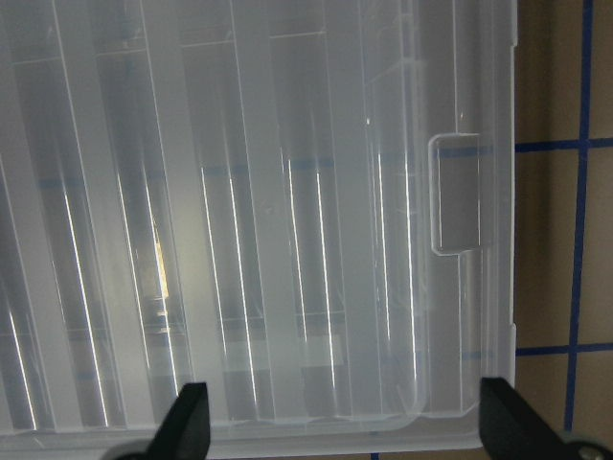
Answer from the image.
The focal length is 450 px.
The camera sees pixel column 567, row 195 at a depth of 48.7 centimetres.
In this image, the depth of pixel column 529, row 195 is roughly 48.8 centimetres.
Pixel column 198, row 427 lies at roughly 13.3 centimetres from the camera.
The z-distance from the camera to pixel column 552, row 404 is 53.7 centimetres.
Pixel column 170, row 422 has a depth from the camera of 12.0 centimetres.
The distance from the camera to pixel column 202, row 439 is 13.9 centimetres.
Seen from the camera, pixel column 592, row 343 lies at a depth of 52.0 centimetres.
